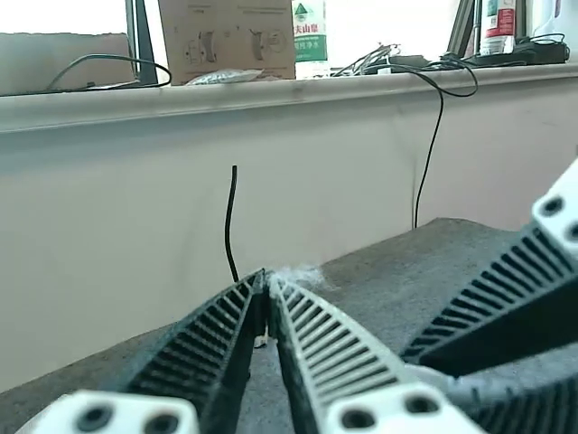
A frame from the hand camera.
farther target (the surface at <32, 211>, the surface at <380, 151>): the surface at <380, 151>
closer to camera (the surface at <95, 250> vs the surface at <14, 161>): the surface at <14, 161>
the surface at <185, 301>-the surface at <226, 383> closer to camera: the surface at <226, 383>
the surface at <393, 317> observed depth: 0.459 metres
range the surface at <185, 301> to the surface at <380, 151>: 0.401 metres
